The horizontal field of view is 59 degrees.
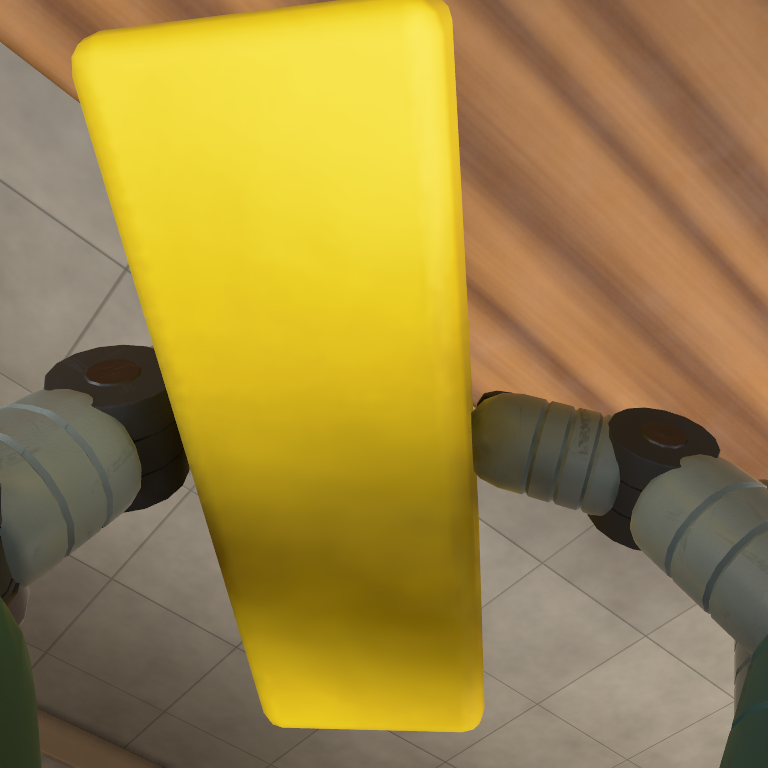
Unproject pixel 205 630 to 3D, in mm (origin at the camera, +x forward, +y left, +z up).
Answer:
(1714, 448, -619)

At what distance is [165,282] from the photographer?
0.121 m

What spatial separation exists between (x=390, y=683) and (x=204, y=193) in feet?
0.405

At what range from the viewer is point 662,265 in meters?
0.448

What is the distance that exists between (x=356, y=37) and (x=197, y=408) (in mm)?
73

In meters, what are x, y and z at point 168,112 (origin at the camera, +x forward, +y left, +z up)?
(0.107, 0.034, 0.043)

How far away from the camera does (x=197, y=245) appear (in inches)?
4.62

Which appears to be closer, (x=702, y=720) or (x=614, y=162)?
(x=614, y=162)

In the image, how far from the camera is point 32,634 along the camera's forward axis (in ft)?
5.734

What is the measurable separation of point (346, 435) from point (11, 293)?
133.9cm

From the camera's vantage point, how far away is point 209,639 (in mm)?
1730

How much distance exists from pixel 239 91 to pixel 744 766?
12.5 centimetres

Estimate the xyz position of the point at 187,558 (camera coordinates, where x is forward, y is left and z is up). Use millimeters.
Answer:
(1591, 458, -407)

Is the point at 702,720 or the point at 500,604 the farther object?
the point at 702,720

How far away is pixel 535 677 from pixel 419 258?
6.077 feet

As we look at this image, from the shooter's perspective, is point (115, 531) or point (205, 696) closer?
point (115, 531)

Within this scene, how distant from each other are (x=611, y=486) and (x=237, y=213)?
10.5cm

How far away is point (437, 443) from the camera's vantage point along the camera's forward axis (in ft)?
0.434

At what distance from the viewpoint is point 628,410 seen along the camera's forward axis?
0.172m

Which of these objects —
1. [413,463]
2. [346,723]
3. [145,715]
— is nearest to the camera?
[413,463]

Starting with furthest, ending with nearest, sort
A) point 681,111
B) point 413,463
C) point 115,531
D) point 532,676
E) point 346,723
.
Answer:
1. point 532,676
2. point 115,531
3. point 681,111
4. point 346,723
5. point 413,463

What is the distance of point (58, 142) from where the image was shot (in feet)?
3.702

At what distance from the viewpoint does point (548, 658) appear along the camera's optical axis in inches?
67.50
